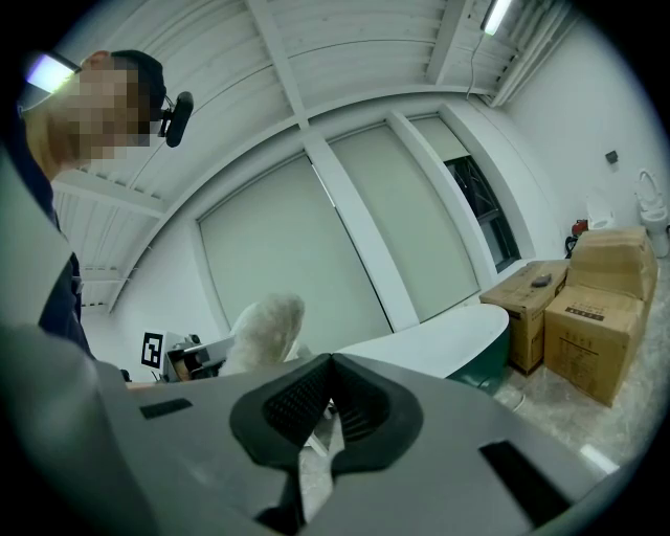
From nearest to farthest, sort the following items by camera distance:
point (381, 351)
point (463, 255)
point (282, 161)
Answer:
point (381, 351) < point (463, 255) < point (282, 161)

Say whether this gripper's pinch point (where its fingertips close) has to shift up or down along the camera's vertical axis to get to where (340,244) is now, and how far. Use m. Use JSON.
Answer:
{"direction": "up", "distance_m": 0.280}

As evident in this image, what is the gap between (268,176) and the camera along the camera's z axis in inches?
55.75

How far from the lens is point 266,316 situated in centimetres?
18.5

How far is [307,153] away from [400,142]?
98.9 centimetres

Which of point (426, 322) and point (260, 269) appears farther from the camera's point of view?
point (260, 269)

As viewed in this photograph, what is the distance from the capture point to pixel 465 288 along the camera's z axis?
126.7 centimetres

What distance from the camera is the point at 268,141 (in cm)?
125.4

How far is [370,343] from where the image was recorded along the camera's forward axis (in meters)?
1.155

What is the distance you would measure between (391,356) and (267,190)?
5.778ft

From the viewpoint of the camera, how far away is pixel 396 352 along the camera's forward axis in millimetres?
892

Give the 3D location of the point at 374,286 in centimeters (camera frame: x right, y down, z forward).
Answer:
(31.9, 13.1, 128.7)

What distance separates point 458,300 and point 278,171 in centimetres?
218.4

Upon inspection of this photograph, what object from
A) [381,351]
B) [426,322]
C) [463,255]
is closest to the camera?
[381,351]

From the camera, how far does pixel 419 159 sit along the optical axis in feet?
4.207

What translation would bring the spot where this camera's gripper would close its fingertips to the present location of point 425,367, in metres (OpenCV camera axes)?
(0.436, 0.413, 0.520)

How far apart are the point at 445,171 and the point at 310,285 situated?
5.289 ft

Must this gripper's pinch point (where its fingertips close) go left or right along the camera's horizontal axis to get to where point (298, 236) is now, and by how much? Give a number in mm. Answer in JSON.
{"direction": "left", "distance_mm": 324}

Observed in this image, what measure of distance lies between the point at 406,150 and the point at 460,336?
5.738 feet

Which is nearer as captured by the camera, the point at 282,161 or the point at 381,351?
the point at 381,351

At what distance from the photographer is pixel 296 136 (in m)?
1.235

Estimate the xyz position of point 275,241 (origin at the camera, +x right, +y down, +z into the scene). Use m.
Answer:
(-0.552, -0.270, 1.387)

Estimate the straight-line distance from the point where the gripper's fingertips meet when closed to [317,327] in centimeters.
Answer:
132.7

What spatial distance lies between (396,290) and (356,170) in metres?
1.171

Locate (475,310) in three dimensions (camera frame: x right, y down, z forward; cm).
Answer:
(103.2, 29.3, 92.2)

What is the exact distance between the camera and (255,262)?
4.580 ft

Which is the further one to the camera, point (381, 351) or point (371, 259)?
point (371, 259)
